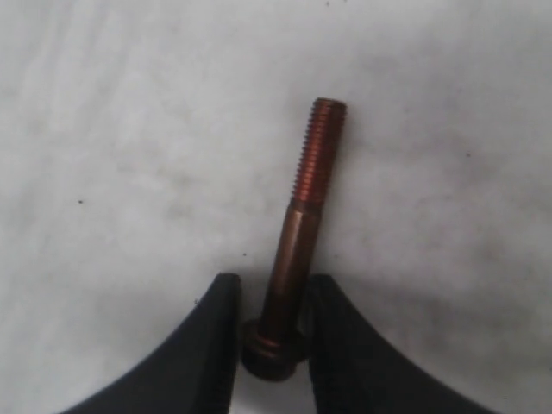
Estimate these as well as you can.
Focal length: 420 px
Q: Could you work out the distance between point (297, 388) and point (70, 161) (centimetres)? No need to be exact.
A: 9 cm
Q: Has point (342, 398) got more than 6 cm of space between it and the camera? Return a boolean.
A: true
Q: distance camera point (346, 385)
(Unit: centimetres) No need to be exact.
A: 7 cm
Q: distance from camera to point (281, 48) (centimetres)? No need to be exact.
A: 11 cm
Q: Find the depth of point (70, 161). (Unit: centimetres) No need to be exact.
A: 12 cm
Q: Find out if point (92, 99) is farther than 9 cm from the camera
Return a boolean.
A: true
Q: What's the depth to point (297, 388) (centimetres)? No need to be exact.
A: 13 cm
